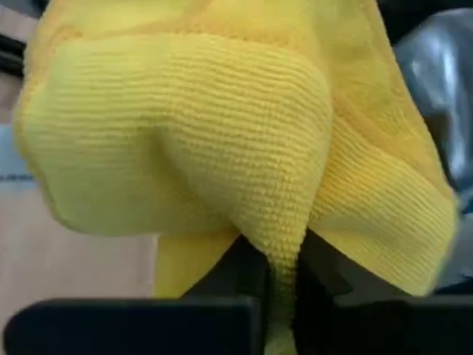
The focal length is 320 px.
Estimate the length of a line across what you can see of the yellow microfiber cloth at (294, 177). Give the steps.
True size ≈ 12.6 cm
Endpoints: (37, 177), (442, 177)
Apparent size = 442 − 37 = 405 px
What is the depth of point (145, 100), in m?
0.083
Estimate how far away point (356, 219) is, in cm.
9.5
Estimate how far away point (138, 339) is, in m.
0.035
